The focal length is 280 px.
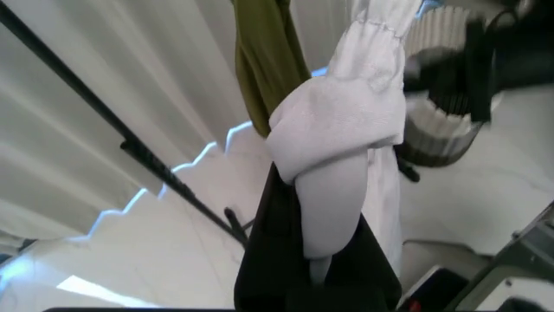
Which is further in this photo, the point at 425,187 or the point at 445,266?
the point at 425,187

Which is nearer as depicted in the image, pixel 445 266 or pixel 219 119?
pixel 445 266

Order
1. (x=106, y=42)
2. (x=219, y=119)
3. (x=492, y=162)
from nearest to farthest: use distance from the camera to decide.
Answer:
(x=106, y=42) → (x=492, y=162) → (x=219, y=119)

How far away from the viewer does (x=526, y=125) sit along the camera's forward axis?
46.74 inches

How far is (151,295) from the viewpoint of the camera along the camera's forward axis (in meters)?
1.178

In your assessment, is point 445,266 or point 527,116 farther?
point 527,116

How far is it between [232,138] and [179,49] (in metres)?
0.562

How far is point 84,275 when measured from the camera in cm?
130.9

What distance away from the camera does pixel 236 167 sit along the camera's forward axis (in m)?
1.446

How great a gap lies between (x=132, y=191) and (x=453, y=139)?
4.773 feet

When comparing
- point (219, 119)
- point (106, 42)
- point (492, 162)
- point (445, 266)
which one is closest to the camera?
point (445, 266)

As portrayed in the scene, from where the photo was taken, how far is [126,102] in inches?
45.62

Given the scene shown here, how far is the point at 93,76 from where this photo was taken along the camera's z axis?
1.029 meters

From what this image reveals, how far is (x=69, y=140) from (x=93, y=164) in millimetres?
158

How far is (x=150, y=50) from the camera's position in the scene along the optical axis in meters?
1.055

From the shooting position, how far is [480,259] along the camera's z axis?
76.3 cm

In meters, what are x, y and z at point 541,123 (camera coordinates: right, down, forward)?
(1.136, -0.148, 1.179)

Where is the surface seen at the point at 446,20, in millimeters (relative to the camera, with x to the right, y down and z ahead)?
(655, -527, 1058)

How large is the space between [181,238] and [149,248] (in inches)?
6.49

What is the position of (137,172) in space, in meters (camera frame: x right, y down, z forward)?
(-0.671, 0.073, 1.361)

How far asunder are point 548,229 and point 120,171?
4.694 feet

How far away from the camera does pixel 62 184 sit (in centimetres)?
122.9

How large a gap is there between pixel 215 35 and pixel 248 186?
0.688 meters
